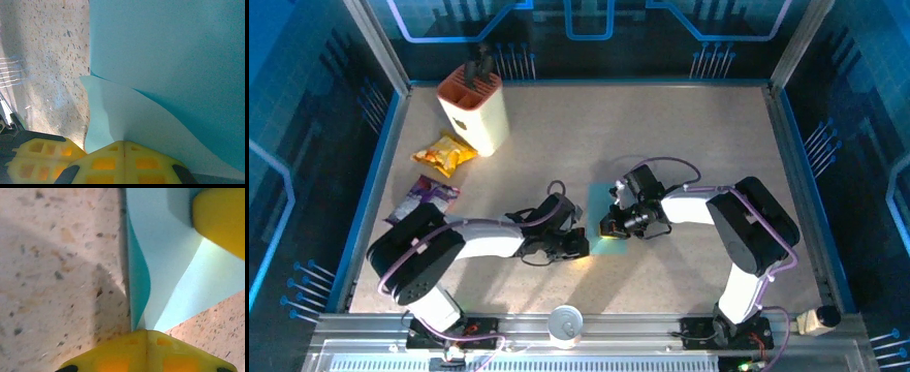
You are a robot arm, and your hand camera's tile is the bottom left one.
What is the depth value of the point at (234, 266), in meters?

0.116 m

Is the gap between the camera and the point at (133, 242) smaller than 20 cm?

Yes

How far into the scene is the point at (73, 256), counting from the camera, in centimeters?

6.8 cm

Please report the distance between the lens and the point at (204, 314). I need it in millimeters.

115 mm

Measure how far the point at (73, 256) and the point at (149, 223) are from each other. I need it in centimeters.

2.9 cm

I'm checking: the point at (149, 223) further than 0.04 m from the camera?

Yes

